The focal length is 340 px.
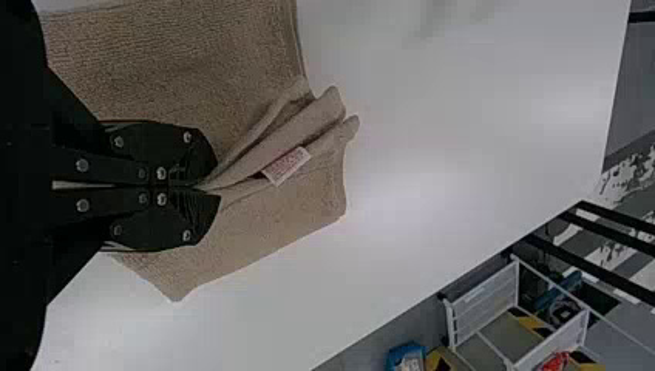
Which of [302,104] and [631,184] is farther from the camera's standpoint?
[631,184]

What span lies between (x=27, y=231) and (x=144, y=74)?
18.3 centimetres

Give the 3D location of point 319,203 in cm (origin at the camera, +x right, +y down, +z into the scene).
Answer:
(-1.4, 2.0, 34.3)

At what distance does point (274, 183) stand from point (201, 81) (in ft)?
0.324

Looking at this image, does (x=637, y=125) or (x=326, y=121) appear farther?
(x=637, y=125)

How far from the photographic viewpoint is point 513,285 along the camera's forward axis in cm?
205.6

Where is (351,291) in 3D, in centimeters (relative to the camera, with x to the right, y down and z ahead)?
(2.4, 13.4, 41.8)

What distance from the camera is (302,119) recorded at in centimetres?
29.0

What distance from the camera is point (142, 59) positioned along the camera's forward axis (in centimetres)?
23.7

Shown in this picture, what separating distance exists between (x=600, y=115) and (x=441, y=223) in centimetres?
33.9

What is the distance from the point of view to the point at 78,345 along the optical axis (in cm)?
29.4

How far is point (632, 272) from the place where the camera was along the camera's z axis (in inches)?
121.78

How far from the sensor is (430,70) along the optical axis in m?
0.360

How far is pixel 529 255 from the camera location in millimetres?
2170

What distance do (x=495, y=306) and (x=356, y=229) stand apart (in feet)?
6.704

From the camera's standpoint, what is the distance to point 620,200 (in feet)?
8.272

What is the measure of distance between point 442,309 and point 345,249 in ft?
5.974

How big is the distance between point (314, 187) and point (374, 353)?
1768 millimetres

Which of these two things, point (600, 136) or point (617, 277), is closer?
point (600, 136)

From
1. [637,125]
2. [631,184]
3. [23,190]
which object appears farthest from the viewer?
[631,184]

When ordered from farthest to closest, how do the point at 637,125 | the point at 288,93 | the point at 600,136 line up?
the point at 637,125 → the point at 600,136 → the point at 288,93

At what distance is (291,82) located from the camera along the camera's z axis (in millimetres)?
288

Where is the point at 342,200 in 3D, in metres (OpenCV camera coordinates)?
(0.010, 0.017, 0.354)
